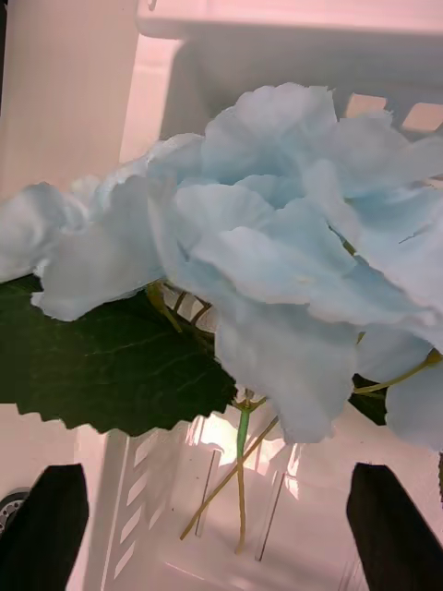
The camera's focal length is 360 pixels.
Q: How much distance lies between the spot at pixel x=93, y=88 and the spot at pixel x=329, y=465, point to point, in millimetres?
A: 316 mm
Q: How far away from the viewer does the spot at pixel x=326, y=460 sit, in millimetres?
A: 241 mm
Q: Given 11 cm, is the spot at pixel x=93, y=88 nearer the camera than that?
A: no
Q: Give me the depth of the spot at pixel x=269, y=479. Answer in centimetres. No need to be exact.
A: 25 cm
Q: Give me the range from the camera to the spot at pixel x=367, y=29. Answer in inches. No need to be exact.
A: 4 in
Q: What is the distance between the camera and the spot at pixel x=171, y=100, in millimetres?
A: 141 mm
